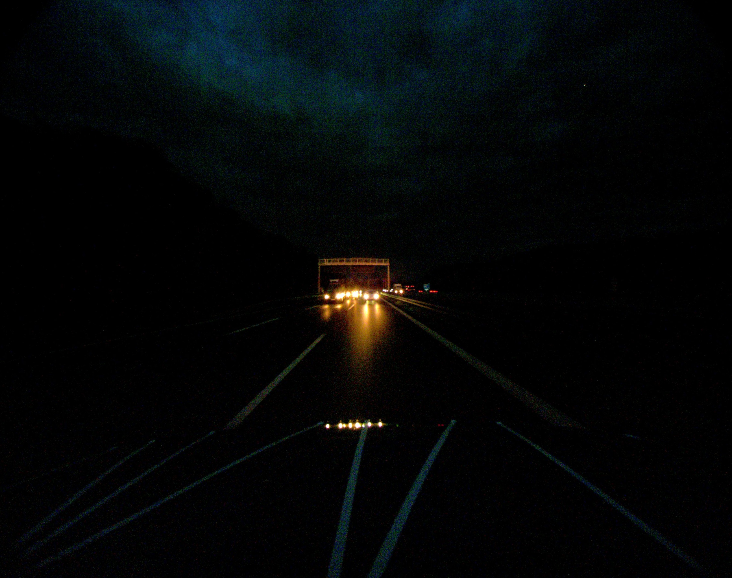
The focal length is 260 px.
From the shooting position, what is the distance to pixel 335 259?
201ft

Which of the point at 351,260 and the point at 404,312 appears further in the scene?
the point at 351,260

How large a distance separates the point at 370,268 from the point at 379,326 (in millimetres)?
50681

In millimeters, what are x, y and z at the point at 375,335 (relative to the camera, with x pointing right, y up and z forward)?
(279, -1554, 9043)

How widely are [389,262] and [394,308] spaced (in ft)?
133

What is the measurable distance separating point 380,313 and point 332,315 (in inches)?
124

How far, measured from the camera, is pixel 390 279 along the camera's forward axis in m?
60.2

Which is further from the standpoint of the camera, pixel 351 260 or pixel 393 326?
pixel 351 260

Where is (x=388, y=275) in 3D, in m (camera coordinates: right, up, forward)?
(5.19, 4.26, 64.69)

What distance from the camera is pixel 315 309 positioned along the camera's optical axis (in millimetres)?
22208

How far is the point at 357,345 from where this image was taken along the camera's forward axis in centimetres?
771

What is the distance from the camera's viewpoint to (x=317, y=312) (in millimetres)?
18836

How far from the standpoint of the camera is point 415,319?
13325 mm

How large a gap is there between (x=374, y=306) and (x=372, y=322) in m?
11.2

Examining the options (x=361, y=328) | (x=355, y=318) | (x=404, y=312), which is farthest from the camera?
(x=404, y=312)

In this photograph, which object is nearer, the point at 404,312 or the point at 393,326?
the point at 393,326

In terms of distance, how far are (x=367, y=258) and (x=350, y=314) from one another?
148 ft

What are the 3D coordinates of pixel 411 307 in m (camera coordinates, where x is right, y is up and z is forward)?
(3.25, -1.16, 18.83)

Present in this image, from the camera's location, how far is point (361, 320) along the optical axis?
13.8 metres

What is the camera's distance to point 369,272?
64321mm

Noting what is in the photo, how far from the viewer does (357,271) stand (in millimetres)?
61621

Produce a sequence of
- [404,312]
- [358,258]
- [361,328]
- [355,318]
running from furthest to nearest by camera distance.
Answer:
[358,258] > [404,312] > [355,318] > [361,328]

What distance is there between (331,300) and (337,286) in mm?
2276
